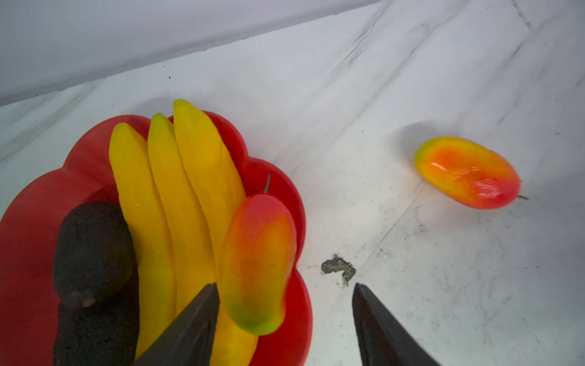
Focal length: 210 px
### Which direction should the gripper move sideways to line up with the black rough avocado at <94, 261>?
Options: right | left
left

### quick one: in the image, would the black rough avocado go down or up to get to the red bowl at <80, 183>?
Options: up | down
up

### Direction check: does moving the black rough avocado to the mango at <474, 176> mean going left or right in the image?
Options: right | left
right

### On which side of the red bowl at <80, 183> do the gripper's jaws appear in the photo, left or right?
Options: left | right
right

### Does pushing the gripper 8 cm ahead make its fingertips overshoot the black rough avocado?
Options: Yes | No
Yes

